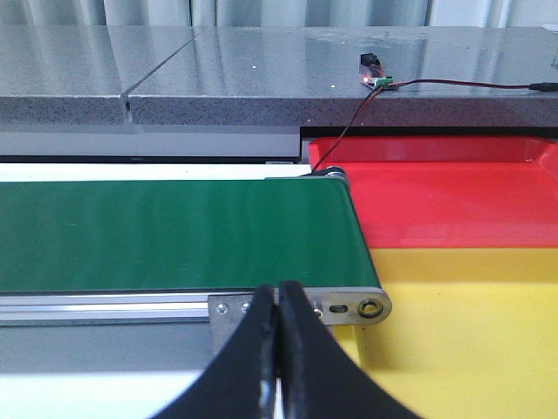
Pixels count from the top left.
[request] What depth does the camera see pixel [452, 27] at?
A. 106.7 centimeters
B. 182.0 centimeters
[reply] A
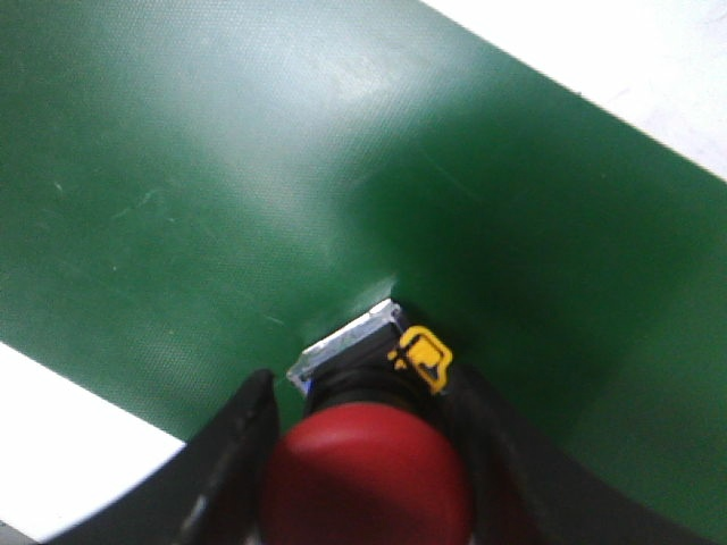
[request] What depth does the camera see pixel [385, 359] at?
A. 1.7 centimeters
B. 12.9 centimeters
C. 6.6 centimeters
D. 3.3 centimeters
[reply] B
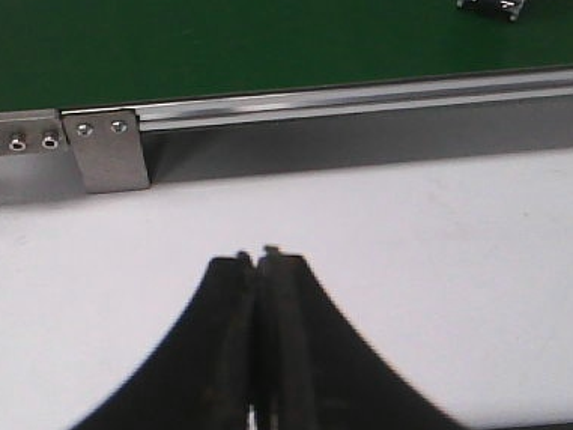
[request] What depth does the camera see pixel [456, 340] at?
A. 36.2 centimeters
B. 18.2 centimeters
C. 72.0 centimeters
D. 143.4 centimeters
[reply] A
